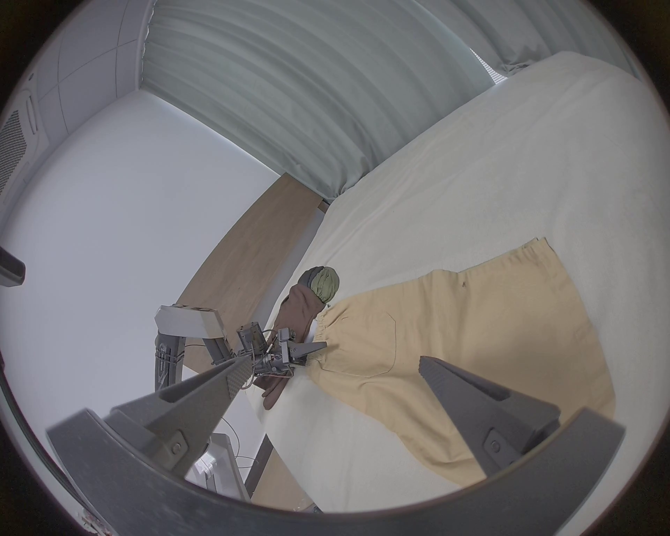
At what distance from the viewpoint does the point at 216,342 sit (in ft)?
1.17

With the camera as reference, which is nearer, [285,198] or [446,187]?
[446,187]

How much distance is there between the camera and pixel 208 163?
42.70 inches

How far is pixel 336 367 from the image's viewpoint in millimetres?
304

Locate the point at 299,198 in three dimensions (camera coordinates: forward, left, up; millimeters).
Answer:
(1367, 272, 556)

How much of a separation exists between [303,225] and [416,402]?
4.175ft

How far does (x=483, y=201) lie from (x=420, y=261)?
0.18m

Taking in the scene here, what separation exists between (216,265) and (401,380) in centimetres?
106.7

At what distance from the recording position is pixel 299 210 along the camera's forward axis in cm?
133.4

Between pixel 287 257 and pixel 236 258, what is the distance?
32.3cm

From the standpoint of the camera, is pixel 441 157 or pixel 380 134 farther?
pixel 380 134

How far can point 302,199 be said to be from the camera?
4.519 ft

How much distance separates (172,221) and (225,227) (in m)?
0.35

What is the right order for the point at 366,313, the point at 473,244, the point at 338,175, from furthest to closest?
the point at 338,175 → the point at 366,313 → the point at 473,244

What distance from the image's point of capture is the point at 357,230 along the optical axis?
27.58 inches

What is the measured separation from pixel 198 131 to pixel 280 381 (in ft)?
6.27

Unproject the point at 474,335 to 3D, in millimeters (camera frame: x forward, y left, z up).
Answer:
(190, -181, -86)

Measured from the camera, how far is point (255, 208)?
115.9 centimetres

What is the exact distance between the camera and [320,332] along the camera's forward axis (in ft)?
1.36

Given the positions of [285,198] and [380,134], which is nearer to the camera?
[380,134]

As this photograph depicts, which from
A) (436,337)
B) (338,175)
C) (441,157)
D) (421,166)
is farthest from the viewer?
(338,175)

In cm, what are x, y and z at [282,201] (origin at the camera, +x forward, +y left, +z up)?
(127.8, 38.7, 50.3)

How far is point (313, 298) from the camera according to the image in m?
0.58
